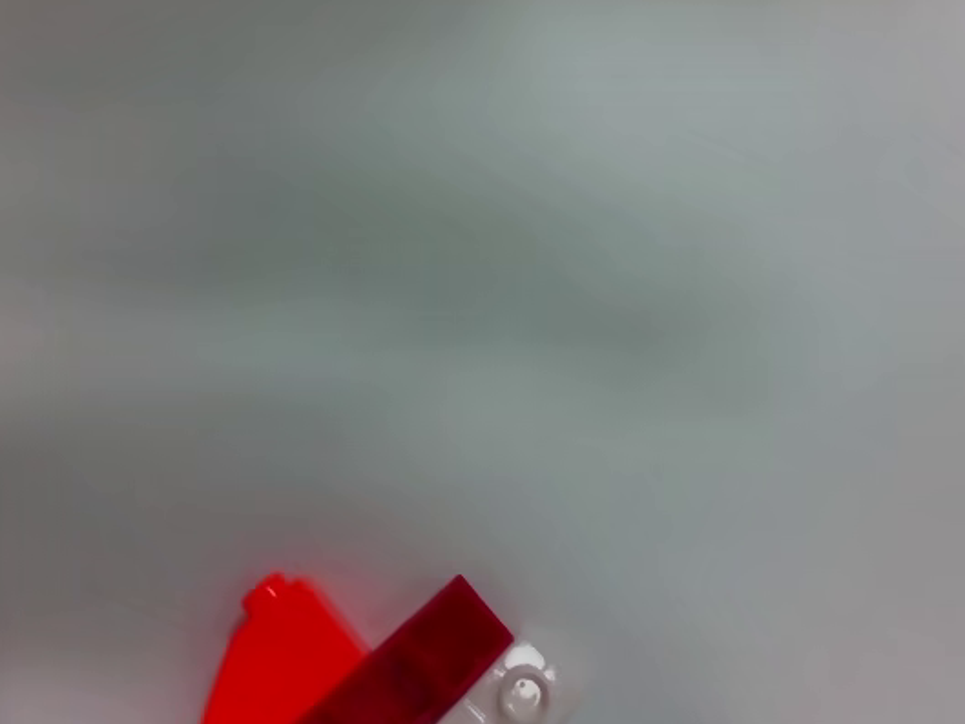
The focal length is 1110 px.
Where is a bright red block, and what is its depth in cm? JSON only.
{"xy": [290, 653], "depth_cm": 19.6}
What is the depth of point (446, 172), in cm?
22.6
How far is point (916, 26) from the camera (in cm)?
22.9
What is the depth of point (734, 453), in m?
0.212
